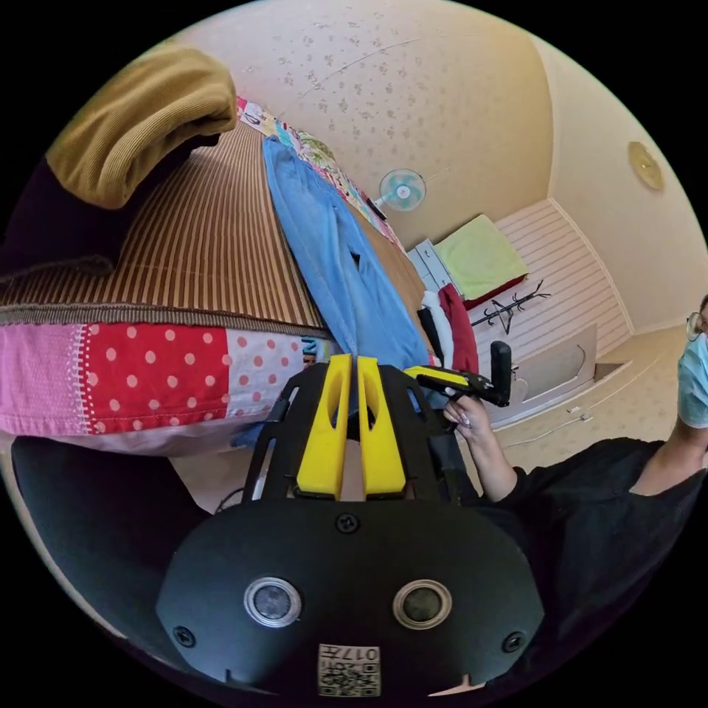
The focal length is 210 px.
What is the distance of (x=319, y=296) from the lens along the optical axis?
0.265 meters

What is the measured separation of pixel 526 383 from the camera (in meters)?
1.838

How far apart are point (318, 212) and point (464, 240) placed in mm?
2357

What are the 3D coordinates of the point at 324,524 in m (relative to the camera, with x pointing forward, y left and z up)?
(0.045, 0.009, -0.043)

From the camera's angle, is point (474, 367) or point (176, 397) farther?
point (474, 367)

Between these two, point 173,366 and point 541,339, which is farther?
point 541,339

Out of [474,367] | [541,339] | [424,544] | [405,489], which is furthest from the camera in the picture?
[541,339]

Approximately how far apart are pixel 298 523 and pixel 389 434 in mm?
46

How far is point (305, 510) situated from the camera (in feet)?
0.157

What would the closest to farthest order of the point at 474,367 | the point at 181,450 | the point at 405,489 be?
the point at 405,489 < the point at 181,450 < the point at 474,367

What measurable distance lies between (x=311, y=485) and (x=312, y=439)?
0.018 m

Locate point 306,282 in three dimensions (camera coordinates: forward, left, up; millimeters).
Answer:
(274, 71, 110)

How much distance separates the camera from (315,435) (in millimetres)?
76

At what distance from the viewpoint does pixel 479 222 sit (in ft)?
6.271

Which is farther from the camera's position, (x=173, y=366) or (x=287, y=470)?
(x=173, y=366)

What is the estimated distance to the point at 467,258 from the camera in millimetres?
2063

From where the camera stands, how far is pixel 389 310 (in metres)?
0.552

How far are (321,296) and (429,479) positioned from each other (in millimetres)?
249

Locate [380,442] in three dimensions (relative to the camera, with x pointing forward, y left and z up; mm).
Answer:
(75, -8, -30)

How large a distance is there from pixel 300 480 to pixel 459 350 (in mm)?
912

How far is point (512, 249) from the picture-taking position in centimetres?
175.1

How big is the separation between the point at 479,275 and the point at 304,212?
2296 mm

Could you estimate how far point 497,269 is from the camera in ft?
6.183
